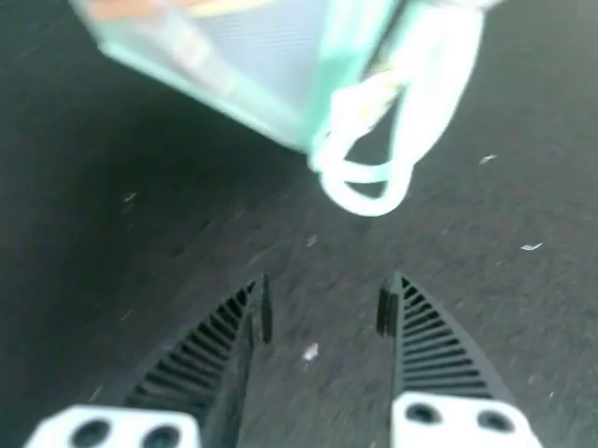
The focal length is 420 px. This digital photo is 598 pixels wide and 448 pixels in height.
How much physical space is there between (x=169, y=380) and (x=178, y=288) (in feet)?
0.415

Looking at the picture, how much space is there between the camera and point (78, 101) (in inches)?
8.76

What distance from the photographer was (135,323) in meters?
0.204

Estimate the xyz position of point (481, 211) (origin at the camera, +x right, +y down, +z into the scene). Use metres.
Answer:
(0.103, -0.008, 0.252)

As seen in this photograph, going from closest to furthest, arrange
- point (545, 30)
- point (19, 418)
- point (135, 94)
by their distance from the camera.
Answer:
point (19, 418)
point (135, 94)
point (545, 30)

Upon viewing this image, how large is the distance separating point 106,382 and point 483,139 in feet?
0.812

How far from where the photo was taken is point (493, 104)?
0.269 m

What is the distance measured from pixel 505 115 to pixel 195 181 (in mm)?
196

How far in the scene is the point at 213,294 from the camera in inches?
8.39

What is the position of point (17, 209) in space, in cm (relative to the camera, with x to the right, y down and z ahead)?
(-14.2, -0.7, 20.5)

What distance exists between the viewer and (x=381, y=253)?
235 mm

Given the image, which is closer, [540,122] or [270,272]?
[270,272]

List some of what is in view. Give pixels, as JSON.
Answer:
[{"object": "pouch", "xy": [244, 57]}]

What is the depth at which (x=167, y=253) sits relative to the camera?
0.213 meters

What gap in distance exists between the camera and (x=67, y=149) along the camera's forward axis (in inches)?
8.48

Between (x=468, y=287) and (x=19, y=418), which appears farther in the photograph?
(x=468, y=287)

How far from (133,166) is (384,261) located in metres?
0.144

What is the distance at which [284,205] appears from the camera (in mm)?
230
